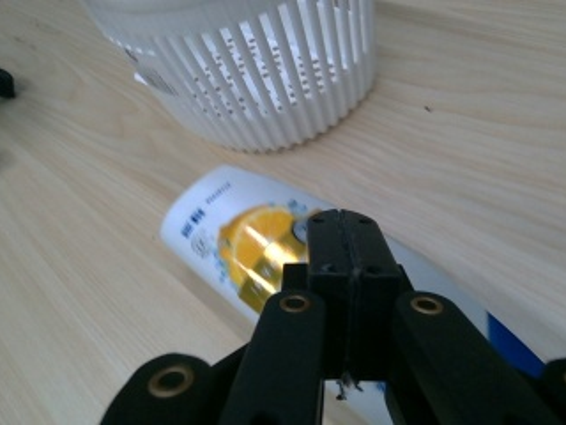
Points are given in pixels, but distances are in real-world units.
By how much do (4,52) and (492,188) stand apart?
1.505 feet

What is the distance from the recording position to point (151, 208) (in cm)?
23.0

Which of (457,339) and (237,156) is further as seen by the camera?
(237,156)

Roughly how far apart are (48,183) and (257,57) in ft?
0.58

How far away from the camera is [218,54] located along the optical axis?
16.5cm

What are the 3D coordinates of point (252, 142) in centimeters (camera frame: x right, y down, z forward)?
(-1.7, -3.8, 21.2)

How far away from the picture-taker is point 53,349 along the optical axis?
0.20 m

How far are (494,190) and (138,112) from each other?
0.773ft

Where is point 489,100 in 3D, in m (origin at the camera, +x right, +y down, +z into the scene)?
(0.109, -0.060, 0.198)

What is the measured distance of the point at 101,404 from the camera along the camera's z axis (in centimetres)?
17.8

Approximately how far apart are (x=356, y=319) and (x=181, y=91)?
0.15m

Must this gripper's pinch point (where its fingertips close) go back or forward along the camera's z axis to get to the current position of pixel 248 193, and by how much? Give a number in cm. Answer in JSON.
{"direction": "forward", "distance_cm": 5.9}

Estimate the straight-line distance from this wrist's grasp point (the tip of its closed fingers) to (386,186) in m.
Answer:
0.09

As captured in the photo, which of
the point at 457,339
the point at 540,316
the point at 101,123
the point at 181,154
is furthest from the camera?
the point at 101,123

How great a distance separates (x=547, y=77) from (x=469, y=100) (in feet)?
0.13

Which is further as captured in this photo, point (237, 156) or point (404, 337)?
point (237, 156)

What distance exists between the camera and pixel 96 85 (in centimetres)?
31.3

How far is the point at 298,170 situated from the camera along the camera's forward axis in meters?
0.21

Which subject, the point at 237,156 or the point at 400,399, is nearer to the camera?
the point at 400,399

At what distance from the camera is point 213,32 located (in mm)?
151

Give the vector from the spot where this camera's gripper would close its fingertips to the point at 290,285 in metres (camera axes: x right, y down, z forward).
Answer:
(-0.012, 0.010, -0.026)

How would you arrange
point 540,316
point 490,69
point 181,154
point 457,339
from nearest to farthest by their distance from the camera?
point 457,339 < point 540,316 < point 490,69 < point 181,154

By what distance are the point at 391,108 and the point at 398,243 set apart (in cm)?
8.5

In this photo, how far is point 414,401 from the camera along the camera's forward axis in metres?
0.06

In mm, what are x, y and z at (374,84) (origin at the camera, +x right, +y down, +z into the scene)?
(55, -77, 227)

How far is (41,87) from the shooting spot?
1.108 ft

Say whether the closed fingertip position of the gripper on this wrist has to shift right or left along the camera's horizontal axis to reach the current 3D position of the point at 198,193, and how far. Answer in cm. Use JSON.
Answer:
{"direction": "left", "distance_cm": 5.2}
